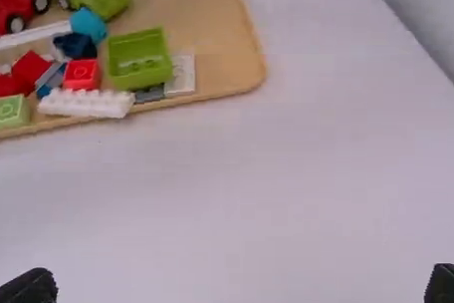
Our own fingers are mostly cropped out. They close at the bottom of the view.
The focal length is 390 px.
Right or left: which way to slide the gripper toward the tray near (227, 52)? Tell me briefly. Answer: Looks like left.
